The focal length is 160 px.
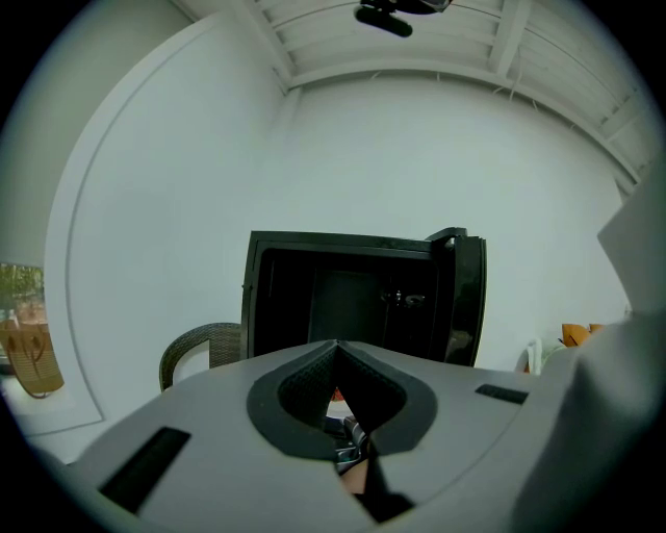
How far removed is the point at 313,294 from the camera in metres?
0.554

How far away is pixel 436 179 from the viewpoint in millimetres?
722

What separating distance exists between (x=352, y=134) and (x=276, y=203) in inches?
26.79

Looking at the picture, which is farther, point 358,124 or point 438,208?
point 358,124

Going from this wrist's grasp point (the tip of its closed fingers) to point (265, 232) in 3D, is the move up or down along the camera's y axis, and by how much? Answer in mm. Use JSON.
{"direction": "up", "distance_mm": 114}

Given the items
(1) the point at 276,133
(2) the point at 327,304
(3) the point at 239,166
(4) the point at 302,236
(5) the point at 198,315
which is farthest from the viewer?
(1) the point at 276,133

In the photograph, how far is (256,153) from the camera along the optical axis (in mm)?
909

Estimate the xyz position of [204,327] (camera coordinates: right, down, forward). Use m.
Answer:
(-0.615, 0.299, 0.591)

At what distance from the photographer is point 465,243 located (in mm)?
183

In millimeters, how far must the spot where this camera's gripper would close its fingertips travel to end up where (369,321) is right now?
440

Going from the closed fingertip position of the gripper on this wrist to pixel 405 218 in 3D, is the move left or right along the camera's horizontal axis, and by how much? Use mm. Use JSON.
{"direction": "right", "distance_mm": 357}

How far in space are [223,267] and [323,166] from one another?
85.2 cm

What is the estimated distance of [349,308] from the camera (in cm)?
53.1

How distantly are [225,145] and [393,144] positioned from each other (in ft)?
3.305

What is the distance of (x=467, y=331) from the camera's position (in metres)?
0.167

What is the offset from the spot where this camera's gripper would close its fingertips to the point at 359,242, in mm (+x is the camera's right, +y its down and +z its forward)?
(33, -90, 144)

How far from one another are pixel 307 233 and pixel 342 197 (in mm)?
663

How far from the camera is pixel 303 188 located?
89.9 centimetres

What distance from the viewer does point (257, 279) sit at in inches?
10.85

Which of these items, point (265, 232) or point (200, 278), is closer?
point (265, 232)

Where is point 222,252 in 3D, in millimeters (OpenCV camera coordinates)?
(-635, -68, 779)

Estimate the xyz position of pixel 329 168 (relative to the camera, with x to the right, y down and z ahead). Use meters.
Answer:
(-0.030, -0.592, 0.876)

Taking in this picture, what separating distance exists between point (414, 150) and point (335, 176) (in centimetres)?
51.1

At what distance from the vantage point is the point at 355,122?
870 millimetres

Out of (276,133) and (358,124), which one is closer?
(358,124)

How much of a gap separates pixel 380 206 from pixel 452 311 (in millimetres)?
712

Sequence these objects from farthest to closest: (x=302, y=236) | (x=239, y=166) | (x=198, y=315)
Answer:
(x=239, y=166), (x=198, y=315), (x=302, y=236)
